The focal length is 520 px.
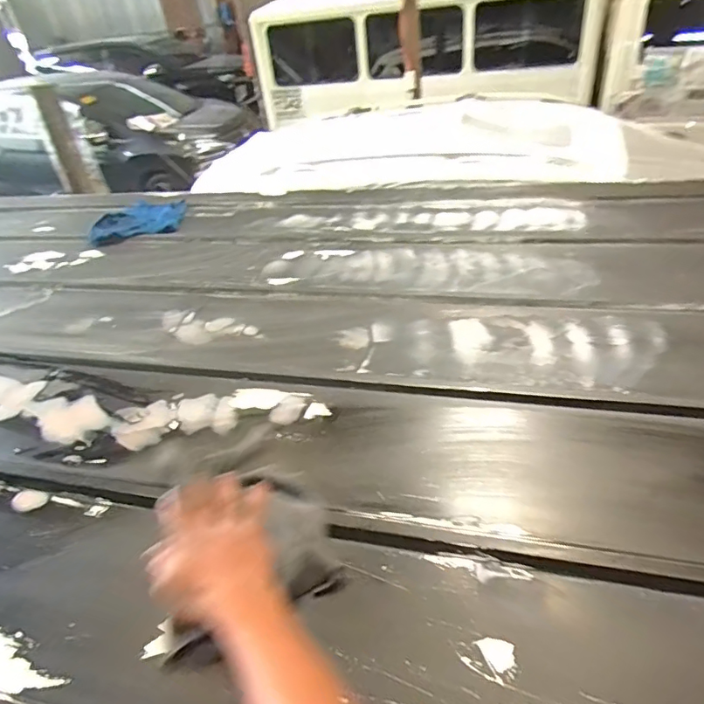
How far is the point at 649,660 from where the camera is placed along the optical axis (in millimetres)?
403

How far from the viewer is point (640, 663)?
1.320 ft

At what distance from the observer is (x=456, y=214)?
3.691ft

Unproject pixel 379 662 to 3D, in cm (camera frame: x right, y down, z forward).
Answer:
(2.2, 25.4, 42.3)

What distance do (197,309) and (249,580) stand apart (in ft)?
1.796

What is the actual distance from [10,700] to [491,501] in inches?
18.11

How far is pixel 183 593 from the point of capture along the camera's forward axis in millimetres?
441

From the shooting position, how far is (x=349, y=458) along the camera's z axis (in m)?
0.597

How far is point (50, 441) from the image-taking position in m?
0.658

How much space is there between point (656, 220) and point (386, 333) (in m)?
0.639

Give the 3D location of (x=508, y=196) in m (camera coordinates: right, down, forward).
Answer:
(0.363, -0.359, 1.199)

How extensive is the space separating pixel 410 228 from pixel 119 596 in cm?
85.9

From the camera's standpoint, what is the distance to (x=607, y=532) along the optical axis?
0.487 m

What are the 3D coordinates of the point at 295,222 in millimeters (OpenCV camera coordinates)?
(-130, -299, 1193)

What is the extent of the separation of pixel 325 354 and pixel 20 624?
0.458 m

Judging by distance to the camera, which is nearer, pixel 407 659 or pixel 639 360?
pixel 407 659

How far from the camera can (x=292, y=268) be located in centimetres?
100.2

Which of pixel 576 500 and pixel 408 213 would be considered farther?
pixel 408 213

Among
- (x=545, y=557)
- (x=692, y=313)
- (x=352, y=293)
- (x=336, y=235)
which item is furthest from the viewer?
(x=336, y=235)

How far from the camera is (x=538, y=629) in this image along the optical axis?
426 mm

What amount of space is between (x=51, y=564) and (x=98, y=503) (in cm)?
7.4

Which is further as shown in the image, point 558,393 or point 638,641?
point 558,393

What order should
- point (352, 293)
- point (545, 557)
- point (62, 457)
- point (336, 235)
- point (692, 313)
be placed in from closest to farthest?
point (545, 557) < point (62, 457) < point (692, 313) < point (352, 293) < point (336, 235)
